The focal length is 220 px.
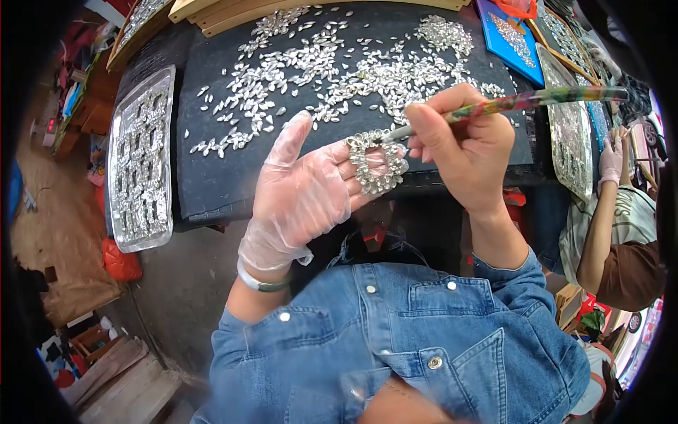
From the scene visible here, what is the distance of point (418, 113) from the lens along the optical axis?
4.59 inches

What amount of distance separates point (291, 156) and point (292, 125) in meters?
0.026

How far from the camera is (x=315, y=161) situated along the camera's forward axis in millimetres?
197

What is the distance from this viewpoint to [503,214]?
0.546ft

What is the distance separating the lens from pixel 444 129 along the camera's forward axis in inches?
4.75

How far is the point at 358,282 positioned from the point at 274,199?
145mm

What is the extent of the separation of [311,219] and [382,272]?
0.400 feet

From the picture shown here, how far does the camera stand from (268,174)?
0.170 meters

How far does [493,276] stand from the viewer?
23.8 centimetres

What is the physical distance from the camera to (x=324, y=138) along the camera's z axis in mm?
229

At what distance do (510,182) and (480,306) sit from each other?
0.173 metres

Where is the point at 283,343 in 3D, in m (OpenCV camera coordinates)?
(-0.059, 0.132, 0.191)

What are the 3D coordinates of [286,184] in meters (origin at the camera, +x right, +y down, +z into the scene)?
(-0.046, -0.026, 0.177)

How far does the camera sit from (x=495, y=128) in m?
0.107

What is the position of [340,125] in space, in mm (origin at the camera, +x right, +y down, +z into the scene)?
(-1, -101, 229)

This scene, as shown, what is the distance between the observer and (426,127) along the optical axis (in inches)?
4.74
